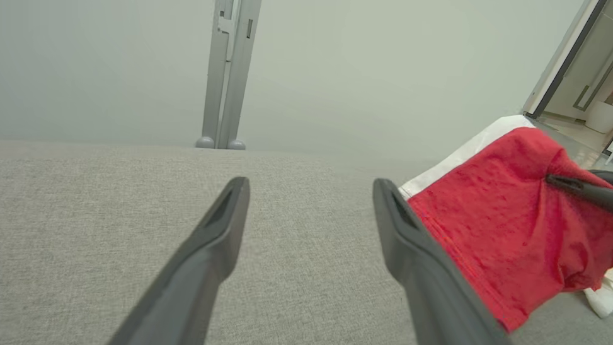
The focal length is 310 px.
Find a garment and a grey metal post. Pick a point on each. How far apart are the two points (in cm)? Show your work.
Garment: pixel (516, 232), depth: about 27.0 cm
Grey metal post: pixel (229, 50), depth: about 62.2 cm
Difference in the image plane: about 45.2 cm
Depth difference = 62.2 - 27.0 = 35.2 cm
Straight-line distance = sqrt(difference in the image plane^2 + depth difference^2) = sqrt(45.2^2 + 35.2^2) = 57.3 cm
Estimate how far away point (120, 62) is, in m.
0.56
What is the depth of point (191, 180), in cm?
32.1
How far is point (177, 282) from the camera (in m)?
0.07
